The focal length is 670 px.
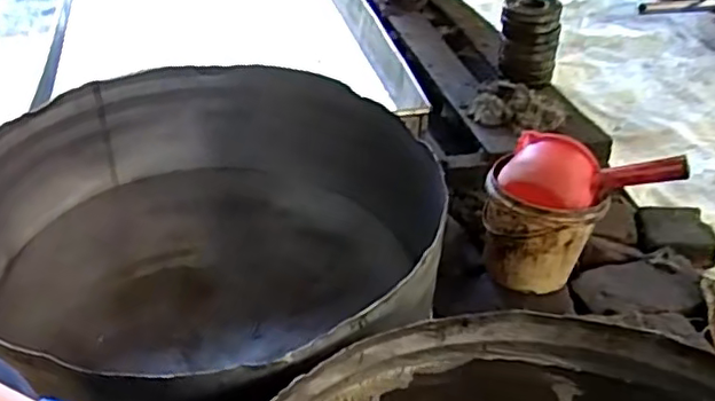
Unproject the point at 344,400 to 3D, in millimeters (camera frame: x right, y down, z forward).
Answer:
(-13, 181, 605)

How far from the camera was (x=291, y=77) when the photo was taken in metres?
1.01

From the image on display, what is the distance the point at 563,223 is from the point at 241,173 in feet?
1.69

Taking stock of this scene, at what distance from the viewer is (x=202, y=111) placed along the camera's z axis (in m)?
1.07

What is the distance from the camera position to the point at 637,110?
5.687 ft

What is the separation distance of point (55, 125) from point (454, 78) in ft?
3.03

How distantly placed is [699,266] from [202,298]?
871 mm

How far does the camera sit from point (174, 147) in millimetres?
1088

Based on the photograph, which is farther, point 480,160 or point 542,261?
point 480,160

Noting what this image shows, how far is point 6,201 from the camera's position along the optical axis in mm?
917

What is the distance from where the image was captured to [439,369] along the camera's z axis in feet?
2.16

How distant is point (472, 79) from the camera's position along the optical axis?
1.55m

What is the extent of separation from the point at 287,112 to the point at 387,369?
531 millimetres

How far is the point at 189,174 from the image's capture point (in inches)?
43.43

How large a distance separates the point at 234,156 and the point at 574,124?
2.317ft

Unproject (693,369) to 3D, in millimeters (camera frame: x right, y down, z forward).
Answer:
(287, 147, 617)

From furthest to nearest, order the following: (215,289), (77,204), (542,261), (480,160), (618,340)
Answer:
(480,160)
(542,261)
(77,204)
(215,289)
(618,340)

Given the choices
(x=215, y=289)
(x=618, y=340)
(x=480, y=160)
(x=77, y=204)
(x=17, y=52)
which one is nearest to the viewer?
(x=618, y=340)

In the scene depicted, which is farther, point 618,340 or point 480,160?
point 480,160

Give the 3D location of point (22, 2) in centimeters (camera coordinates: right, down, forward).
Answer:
(-108.2, -64.0, 206.1)

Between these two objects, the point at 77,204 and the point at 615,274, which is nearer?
the point at 77,204

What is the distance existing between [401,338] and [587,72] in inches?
59.39

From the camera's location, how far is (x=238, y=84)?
41.01 inches
